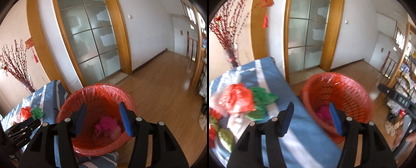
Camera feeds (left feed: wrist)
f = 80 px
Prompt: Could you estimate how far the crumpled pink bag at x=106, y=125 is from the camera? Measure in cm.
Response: Roughly 38.9 cm.

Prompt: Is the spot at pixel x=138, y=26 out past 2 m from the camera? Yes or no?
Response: No.

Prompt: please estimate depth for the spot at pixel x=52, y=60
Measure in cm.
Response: Roughly 76.1 cm.

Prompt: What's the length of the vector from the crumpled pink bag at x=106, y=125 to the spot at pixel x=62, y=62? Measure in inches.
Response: Roughly 33.7 in.

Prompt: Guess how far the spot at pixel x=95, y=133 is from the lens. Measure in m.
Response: Roughly 0.374 m.

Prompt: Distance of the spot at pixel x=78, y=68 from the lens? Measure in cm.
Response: Roughly 98.6 cm.

